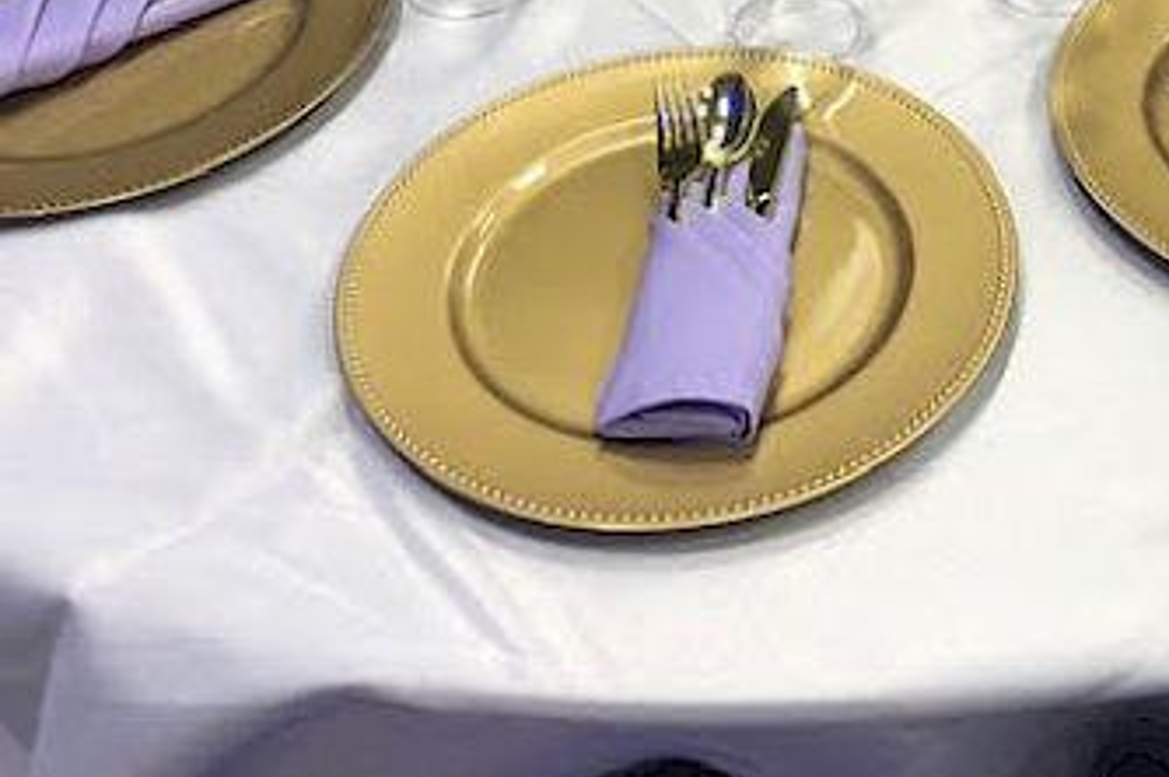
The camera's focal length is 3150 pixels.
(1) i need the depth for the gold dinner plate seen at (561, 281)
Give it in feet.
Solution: 5.2 feet
